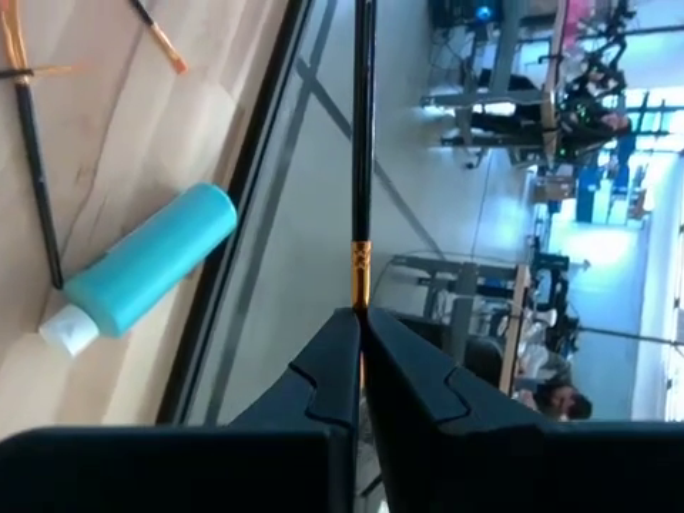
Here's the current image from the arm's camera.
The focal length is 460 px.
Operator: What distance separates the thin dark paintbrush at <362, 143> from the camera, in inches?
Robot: Close to 4.0 in.
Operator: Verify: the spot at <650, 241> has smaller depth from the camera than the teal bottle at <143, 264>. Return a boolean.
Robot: false
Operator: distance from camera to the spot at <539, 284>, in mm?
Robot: It's roughly 3001 mm from the lens.
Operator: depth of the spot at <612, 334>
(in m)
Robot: The spot at <612, 334> sits about 4.069 m away.
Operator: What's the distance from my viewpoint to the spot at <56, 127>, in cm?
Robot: Estimated at 28.9 cm.
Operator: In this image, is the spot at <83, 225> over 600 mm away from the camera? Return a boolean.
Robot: false
